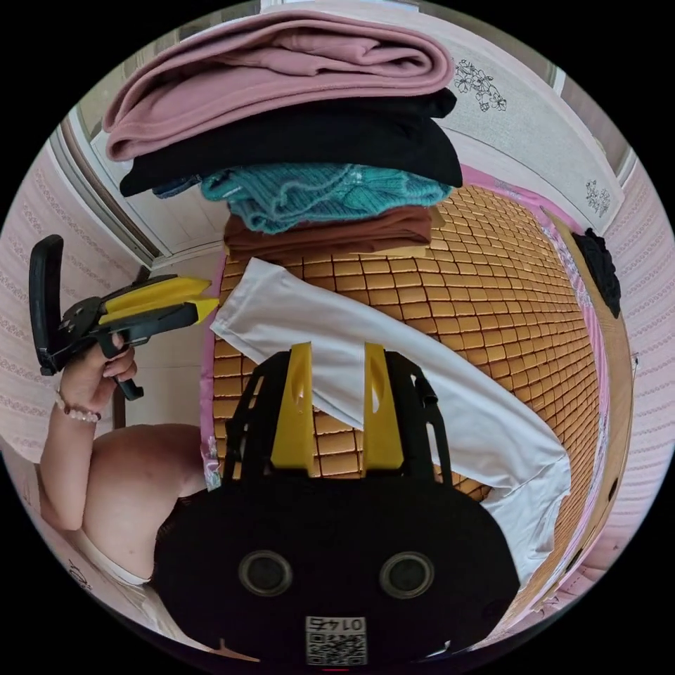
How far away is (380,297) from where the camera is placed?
0.22m

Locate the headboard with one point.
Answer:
(527, 119)

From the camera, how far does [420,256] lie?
235 mm

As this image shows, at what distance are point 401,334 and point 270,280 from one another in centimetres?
16.0

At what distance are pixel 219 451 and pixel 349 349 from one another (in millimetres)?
176

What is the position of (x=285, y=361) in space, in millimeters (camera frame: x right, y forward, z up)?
(-27, 96, -8)

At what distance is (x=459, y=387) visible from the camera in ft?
0.63

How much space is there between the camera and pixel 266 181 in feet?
0.40

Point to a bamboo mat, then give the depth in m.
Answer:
(492,281), 0.245 m

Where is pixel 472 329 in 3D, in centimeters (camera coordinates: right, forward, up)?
(16.9, 21.8, 2.0)

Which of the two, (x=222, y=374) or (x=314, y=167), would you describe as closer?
(x=314, y=167)

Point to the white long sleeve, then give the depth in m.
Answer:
(460,401), 0.190 m

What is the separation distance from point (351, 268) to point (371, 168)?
11.9cm

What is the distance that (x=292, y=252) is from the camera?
207 millimetres

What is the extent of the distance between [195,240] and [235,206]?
754 mm

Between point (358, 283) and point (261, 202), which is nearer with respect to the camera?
point (261, 202)

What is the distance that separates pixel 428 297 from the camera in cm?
22.5

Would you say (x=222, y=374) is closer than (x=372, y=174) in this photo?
No

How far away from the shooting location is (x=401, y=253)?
9.13 inches

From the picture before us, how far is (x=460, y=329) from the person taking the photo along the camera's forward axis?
21.7 centimetres

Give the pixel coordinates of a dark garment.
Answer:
[601,271]
